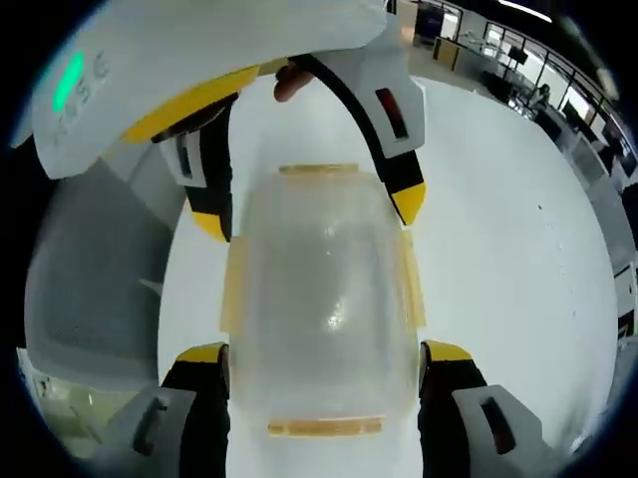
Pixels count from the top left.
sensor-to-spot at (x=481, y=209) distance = 9.0 in
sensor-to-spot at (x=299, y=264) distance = 6.7 in
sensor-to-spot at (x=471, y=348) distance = 6.2 in
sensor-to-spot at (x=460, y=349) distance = 3.2 in
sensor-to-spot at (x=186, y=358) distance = 2.8 in
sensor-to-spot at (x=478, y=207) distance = 9.0 in
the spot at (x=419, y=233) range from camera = 8.4 in
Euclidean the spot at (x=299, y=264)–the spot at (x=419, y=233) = 5.3 in
